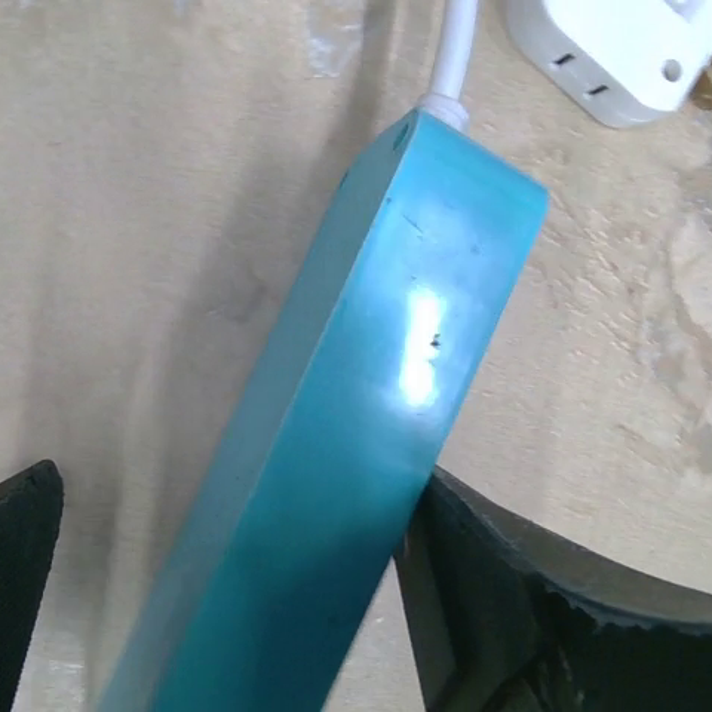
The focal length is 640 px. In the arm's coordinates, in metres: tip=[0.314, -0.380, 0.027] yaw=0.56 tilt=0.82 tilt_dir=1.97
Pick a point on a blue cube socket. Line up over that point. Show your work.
Blue cube socket: at (341, 422)
Spot straight below the gripper: (232, 466)
Gap right in the image ≈ 0.013 m
Gap up in the image ≈ 0.015 m
Image right, in the arm's axes = (cos(yaw), sin(yaw)) = (cos(0.56), sin(0.56)) = (0.847, 0.531)
Image up, in the arm's axes = (-sin(yaw), cos(yaw)) = (-0.531, 0.847)
Move = gap right × image right + gap up × image up = 0.013 × (0.847, 0.531) + 0.015 × (-0.531, 0.847) = (0.003, 0.020) m
Goal = tip + move = (0.314, -0.380) + (0.003, 0.020) = (0.317, -0.360) m
Length of the move = √(0.003² + 0.020²) = 0.02022 m
Lined up already (within 0.02 m)? 0.02022 ≥ 0.02, so no
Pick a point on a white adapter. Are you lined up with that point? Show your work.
White adapter: at (620, 51)
Spot straight below the gripper: (232, 466)
Gap right in the image ≈ 0.098 m
Gap up in the image ≈ 0.104 m
Image right, in the arm's axes = (cos(yaw), sin(yaw)) = (cos(0.56), sin(0.56)) = (0.847, 0.531)
Image up, in the arm's axes = (-sin(yaw), cos(yaw)) = (-0.531, 0.847)
Move = gap right × image right + gap up × image up = 0.098 × (0.847, 0.531) + 0.104 × (-0.531, 0.847) = (0.028, 0.140) m
Goal = tip + move = (0.314, -0.380) + (0.028, 0.140) = (0.342, -0.240) m
Length of the move = √(0.028² + 0.140²) = 0.143 m
Lined up (within 0.02 m)? 0.143 ≥ 0.02, so no
